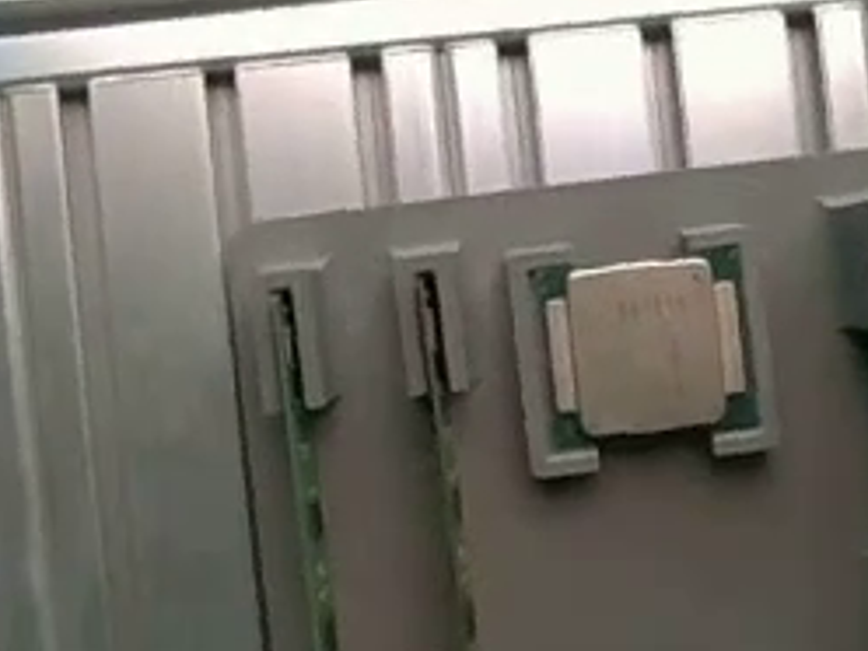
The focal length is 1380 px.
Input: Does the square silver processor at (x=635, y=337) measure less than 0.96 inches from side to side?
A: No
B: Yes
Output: A
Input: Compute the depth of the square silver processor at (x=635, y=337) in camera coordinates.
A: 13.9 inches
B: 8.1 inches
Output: A
